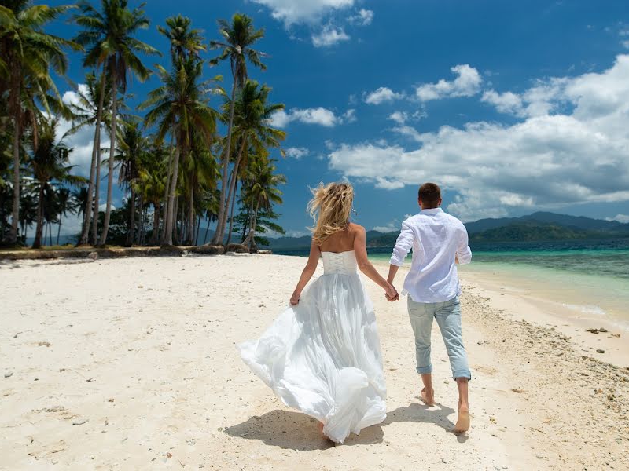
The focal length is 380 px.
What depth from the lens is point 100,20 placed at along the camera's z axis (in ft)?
76.0

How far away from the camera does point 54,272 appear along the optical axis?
13.7 metres

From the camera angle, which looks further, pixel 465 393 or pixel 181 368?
pixel 181 368

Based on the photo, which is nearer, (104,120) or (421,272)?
(421,272)

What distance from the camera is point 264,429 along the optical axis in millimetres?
3439

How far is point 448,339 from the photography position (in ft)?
11.6

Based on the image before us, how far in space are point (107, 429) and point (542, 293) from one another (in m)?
14.5

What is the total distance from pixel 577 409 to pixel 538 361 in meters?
1.74

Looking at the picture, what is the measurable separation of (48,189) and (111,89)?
15234 mm

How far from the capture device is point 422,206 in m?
3.80

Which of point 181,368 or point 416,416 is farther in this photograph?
point 181,368

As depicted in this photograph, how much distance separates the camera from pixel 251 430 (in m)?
3.40

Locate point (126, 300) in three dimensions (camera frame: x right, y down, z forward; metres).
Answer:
(-4.07, 1.41, 8.30)

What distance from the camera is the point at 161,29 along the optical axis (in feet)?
95.4

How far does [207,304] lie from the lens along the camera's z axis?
26.7 ft

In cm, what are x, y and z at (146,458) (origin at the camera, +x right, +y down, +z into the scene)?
(-126, 168, 288)

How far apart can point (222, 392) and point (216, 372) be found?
22.7 inches

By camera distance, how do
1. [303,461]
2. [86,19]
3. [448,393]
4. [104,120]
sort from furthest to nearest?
[104,120] > [86,19] > [448,393] > [303,461]

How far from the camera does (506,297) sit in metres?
12.6

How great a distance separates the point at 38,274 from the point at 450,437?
46.6 feet

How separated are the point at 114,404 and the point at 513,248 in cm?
8538

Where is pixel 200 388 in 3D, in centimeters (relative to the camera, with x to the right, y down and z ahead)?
(-126, 168, 420)

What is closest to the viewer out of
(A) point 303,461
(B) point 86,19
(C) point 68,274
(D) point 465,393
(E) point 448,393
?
(A) point 303,461
